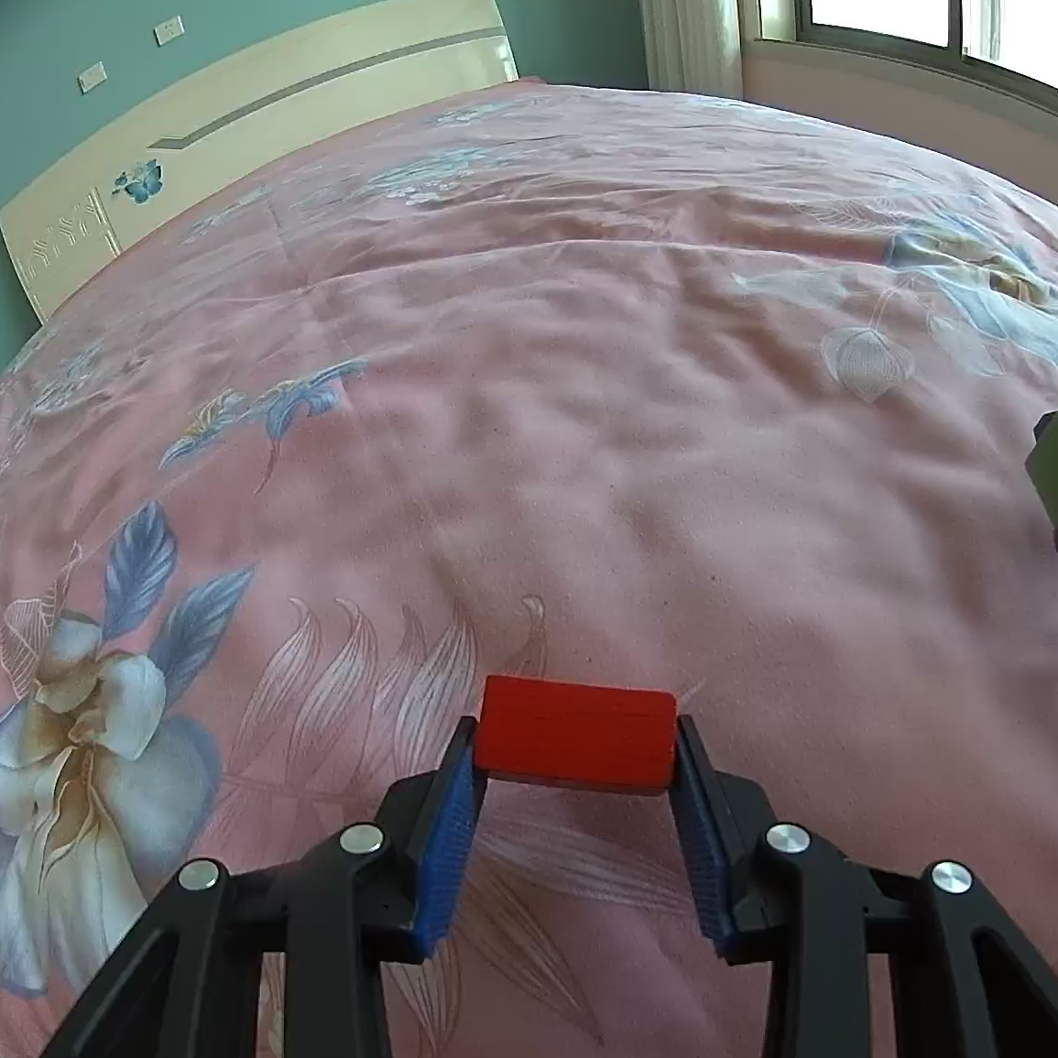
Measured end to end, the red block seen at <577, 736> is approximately 0.04m.
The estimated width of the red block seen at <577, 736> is 0.02m.
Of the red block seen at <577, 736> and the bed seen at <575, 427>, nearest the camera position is the red block.
